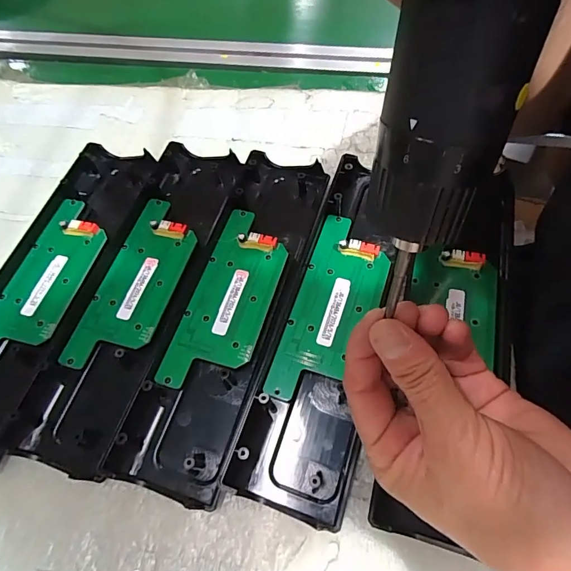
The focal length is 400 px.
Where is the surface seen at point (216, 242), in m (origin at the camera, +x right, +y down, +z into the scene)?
(-0.051, -0.033, 0.297)

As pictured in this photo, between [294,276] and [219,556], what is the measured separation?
6.64 inches

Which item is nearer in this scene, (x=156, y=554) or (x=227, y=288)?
(x=156, y=554)

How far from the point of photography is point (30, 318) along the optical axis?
0.934ft

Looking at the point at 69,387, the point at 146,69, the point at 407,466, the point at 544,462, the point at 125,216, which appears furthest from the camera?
the point at 146,69

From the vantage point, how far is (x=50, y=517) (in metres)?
0.239

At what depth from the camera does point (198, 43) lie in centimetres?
43.8

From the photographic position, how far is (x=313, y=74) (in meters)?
0.403

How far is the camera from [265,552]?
0.218 m

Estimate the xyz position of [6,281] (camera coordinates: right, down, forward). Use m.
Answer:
(-0.207, -0.004, 0.302)

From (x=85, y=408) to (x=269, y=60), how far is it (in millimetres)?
373

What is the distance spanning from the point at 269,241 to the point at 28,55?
408mm

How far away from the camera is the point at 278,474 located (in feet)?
0.760

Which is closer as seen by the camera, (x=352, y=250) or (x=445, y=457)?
(x=445, y=457)

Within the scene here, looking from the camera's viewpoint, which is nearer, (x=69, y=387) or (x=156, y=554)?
(x=156, y=554)

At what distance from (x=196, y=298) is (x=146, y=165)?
139mm

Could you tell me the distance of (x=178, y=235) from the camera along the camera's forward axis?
301 mm

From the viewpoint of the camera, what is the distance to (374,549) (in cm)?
21.5

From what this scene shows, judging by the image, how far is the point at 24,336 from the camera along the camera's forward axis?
0.279 metres

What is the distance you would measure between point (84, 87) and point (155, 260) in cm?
24.9

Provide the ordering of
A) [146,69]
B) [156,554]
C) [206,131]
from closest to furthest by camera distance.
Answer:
[156,554], [206,131], [146,69]

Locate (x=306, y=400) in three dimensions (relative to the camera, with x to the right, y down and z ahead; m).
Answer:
(0.014, 0.070, 0.246)
